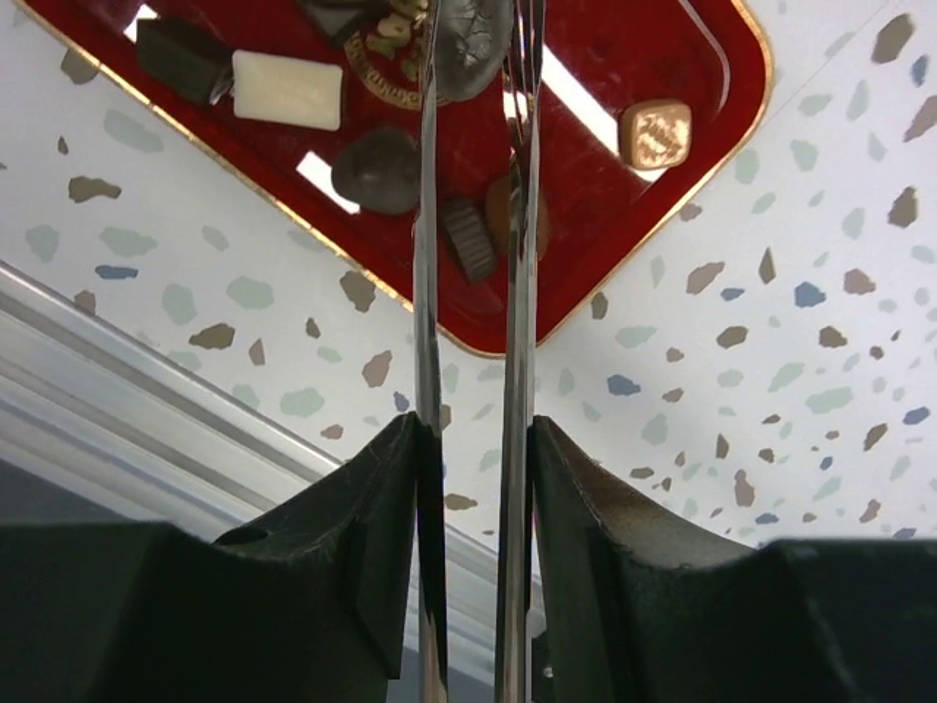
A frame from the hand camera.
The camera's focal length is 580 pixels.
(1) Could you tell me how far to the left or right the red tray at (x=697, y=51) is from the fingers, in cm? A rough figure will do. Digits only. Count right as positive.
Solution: 9
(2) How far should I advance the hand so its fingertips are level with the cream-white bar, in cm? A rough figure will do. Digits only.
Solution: 12
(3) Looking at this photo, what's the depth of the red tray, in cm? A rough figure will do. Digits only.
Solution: 23
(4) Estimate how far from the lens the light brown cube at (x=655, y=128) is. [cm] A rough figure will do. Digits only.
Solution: 23
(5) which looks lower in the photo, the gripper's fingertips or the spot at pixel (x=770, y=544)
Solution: the spot at pixel (x=770, y=544)
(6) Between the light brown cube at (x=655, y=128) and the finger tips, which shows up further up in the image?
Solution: the light brown cube at (x=655, y=128)
